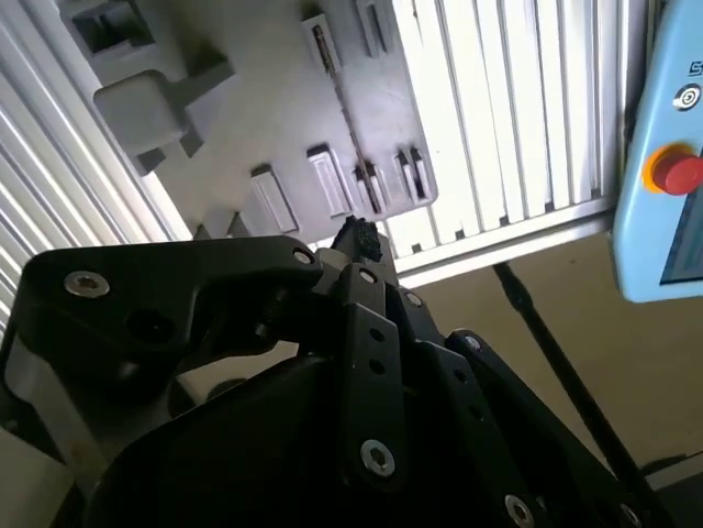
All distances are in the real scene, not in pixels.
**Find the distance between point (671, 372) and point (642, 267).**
62.1 inches

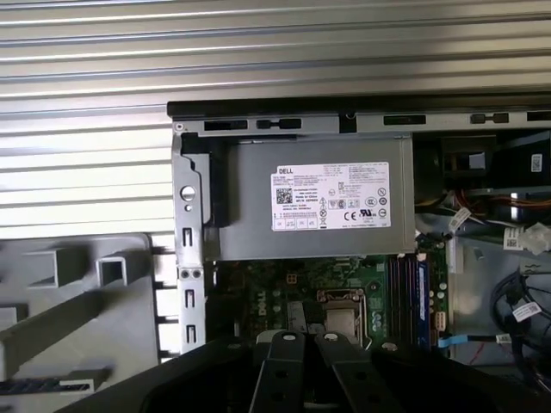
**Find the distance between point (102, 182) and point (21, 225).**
4.1 inches

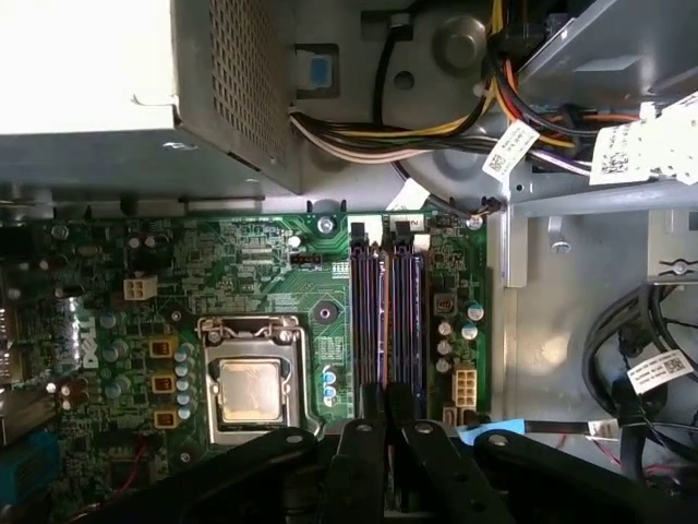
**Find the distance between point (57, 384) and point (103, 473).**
2.1 inches

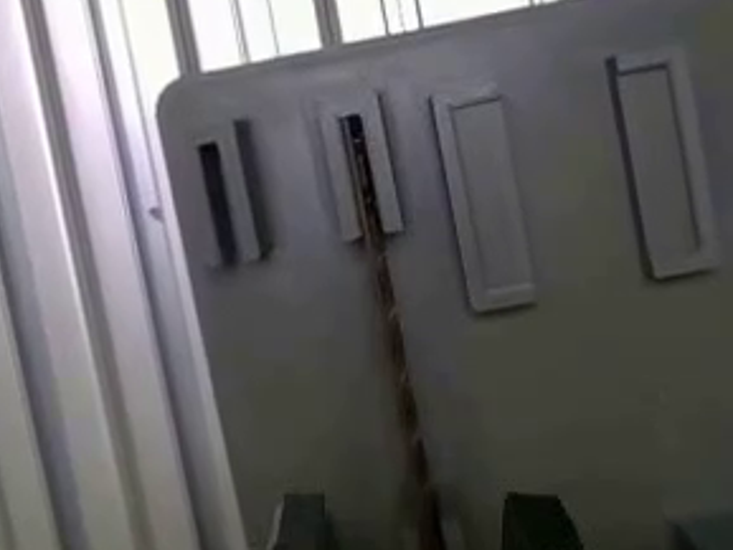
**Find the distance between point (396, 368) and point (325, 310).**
1.0 inches

